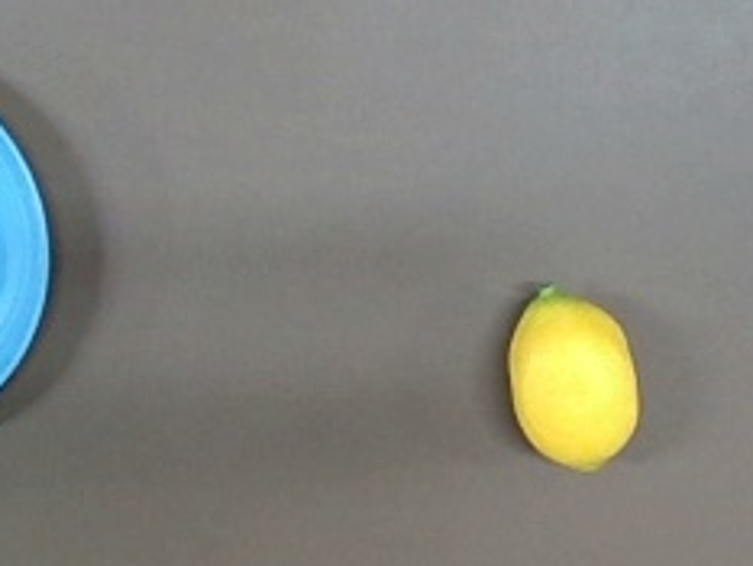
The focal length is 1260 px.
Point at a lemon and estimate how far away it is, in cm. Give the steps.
Location: (567, 360)
Endpoints: (561, 293), (586, 469)
Apparent size = sqrt((586 - 561)^2 + (469 - 293)^2) = 178 px
Physical size ≈ 8.4 cm
Distance = focal length * physical size / apparent size = 1260 * 8.4 / 178 = 59.5 cm
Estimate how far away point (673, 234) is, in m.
0.63
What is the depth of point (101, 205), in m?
0.62
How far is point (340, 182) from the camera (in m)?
0.62
